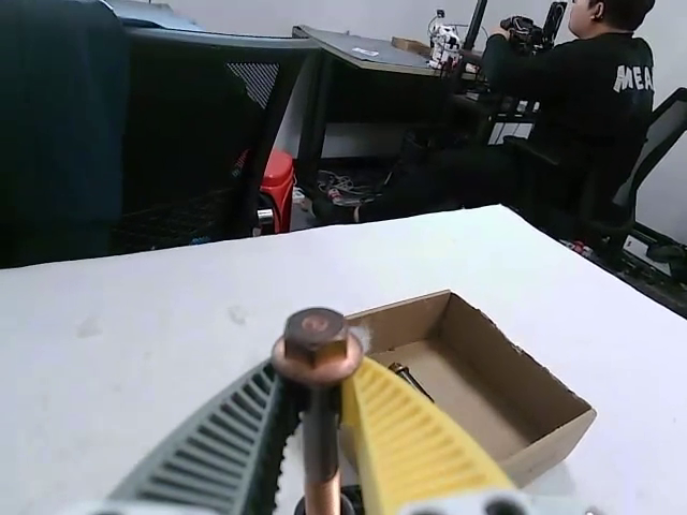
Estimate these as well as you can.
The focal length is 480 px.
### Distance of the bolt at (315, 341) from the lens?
About 0.107 m.

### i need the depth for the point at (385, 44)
About 2.086 m.

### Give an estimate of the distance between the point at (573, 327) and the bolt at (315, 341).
About 0.472 m.

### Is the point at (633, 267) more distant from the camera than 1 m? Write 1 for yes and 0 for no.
1

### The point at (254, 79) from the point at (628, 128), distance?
About 1.232 m.

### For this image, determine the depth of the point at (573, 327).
About 0.507 m.

